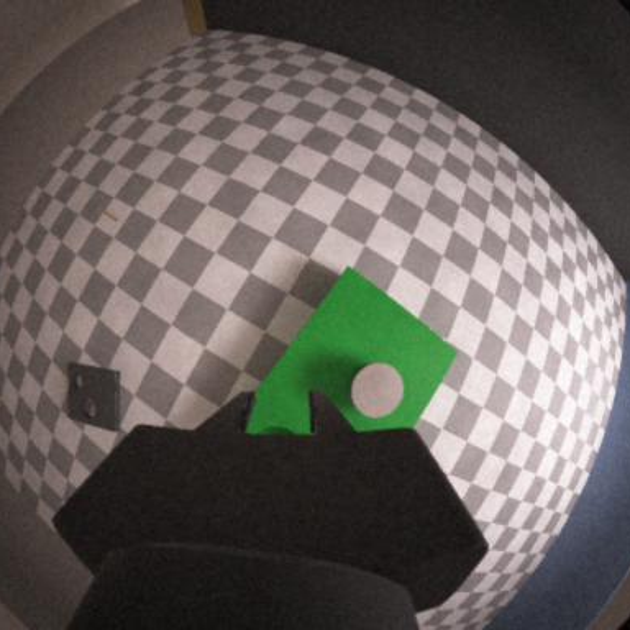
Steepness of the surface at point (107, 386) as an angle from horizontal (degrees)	2
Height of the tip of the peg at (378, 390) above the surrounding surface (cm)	2.1
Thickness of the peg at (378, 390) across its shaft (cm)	4.5
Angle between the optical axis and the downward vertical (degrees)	10
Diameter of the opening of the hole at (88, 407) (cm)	2.3
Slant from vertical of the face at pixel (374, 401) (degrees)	90
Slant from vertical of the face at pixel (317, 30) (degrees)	0
